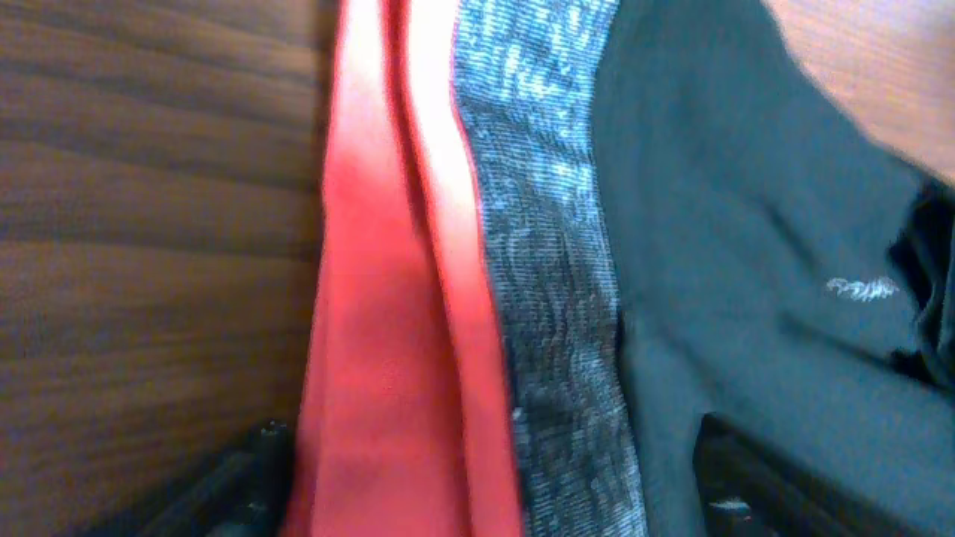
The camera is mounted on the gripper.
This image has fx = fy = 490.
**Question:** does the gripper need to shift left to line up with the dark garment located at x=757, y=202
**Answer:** Nope

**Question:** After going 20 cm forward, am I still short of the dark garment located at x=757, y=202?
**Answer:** Nope

